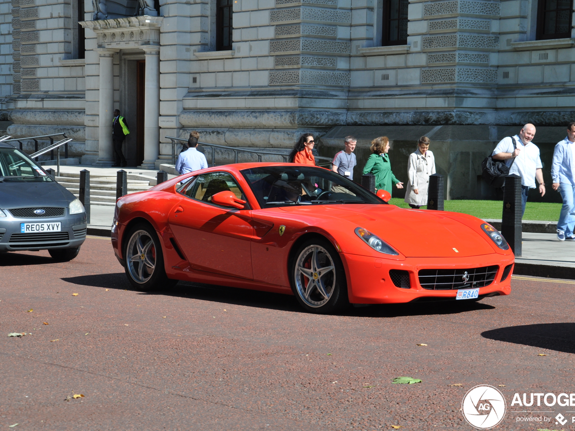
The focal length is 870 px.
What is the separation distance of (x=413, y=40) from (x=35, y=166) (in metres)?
11.5

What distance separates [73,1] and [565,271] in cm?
2448

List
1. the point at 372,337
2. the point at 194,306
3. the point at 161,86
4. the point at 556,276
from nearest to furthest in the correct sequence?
the point at 372,337 → the point at 194,306 → the point at 556,276 → the point at 161,86

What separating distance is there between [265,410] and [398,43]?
18740 mm

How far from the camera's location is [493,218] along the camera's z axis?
50.6 ft

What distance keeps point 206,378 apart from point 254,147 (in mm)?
18440

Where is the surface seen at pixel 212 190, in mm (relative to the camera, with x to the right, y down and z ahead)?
(-740, -243, 8567)

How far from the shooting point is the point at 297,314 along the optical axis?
738 centimetres

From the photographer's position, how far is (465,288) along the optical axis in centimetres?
725

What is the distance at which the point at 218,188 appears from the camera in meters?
8.50

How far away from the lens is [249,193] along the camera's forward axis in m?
8.14

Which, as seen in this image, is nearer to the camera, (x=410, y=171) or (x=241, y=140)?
(x=410, y=171)

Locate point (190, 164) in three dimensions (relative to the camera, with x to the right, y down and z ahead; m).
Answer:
(-1.60, -0.84, 14.39)

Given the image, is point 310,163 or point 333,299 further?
point 310,163

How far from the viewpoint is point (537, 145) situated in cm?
1911

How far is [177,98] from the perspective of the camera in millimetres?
25520

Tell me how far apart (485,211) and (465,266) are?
9.91 m

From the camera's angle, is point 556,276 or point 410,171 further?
point 410,171

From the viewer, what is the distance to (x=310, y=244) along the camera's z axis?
738 centimetres

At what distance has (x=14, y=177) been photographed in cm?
1192

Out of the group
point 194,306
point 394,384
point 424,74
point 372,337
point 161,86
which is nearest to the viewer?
point 394,384

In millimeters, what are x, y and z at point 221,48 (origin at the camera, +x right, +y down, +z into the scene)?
(-1930, -4886, 25548)

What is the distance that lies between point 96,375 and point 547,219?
11644 millimetres
